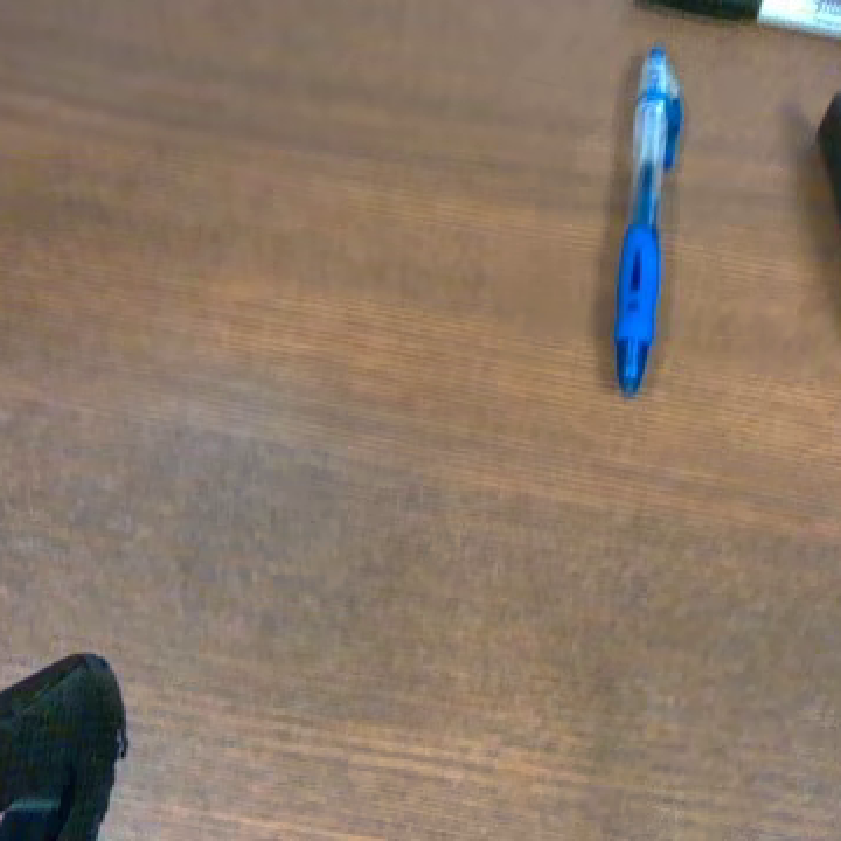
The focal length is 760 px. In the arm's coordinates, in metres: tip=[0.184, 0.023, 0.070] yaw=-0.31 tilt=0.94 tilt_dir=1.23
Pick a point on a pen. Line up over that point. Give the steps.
Pen: at (662, 115)
Going straight down, the gripper lands at: (480, 745)
Error right in the image ~ 0.057 m
Error up in the image ~ 0.195 m
Image right, in the arm's axes = (cos(yaw), sin(yaw)) = (cos(-0.31), sin(-0.31)) = (0.952, -0.305)
Image up, in the arm's axes = (-sin(yaw), cos(yaw)) = (0.305, 0.952)
Move = error right * image right + error up * image up = 0.057 * (0.952, -0.305) + 0.195 * (0.305, 0.952) = (0.114, 0.168) m
Goal = tip + move = (0.184, 0.023) + (0.114, 0.168) = (0.298, 0.191) m
Length of the move = sqrt(0.114**2 + 0.168**2) = 0.203 m
Already lined up (within 0.02 m)? 0.203 >= 0.02, so no
